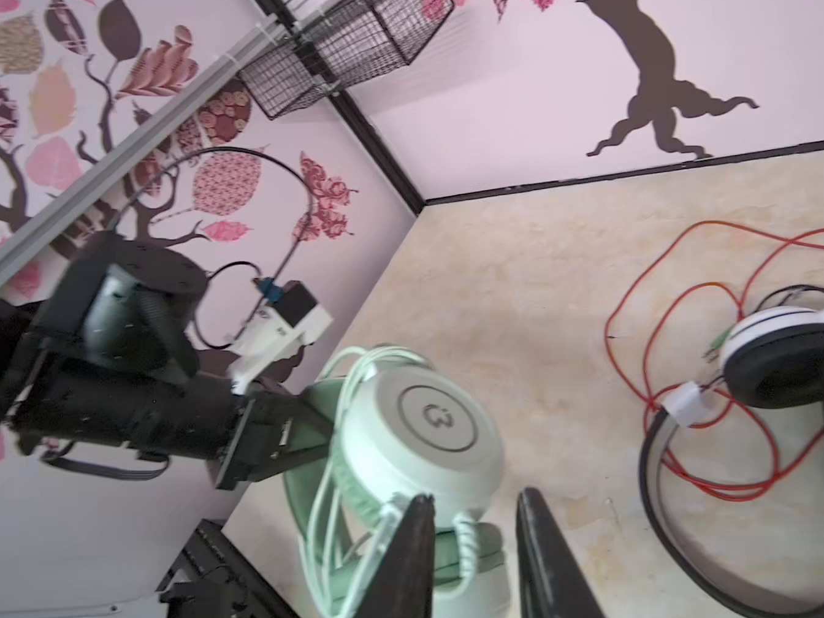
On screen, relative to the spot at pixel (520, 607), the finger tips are higher.
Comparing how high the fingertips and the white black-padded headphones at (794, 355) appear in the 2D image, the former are lower.
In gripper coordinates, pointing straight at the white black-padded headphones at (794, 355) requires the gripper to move down.
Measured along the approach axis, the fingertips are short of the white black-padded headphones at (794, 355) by 0.197 meters.
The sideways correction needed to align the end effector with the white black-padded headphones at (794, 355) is 0.254 meters right.
